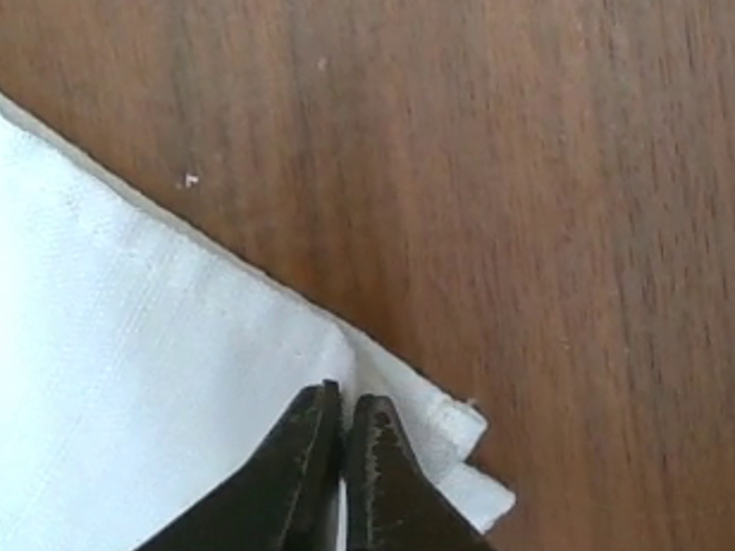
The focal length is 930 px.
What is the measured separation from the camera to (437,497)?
0.099 meters

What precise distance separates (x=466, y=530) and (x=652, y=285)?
0.087 metres

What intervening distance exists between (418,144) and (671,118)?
0.144 ft

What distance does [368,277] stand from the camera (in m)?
0.166

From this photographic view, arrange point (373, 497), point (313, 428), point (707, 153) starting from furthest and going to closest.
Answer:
point (707, 153) > point (313, 428) > point (373, 497)

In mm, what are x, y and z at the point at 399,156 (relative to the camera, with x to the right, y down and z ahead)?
(6, -21, 162)

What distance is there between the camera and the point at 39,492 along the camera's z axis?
172 millimetres

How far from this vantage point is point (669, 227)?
0.161 metres

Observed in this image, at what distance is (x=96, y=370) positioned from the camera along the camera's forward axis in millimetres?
167

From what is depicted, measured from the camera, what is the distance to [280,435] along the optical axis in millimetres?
120

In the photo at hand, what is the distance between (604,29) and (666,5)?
11 millimetres

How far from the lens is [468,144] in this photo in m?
0.161

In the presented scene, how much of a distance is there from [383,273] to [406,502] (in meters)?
0.072

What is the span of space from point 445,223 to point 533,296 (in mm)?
21

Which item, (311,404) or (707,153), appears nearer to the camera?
(311,404)

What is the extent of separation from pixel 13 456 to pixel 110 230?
0.046m

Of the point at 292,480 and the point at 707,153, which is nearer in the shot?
the point at 292,480

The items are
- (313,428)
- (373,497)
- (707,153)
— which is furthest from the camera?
(707,153)

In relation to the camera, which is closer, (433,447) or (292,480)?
(292,480)

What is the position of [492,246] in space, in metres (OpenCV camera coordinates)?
(0.022, -0.005, 0.164)

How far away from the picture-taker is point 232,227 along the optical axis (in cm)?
16.6

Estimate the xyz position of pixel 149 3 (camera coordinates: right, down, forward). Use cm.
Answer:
(-3.7, -4.7, 16.0)

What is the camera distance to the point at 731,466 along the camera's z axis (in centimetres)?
16.8
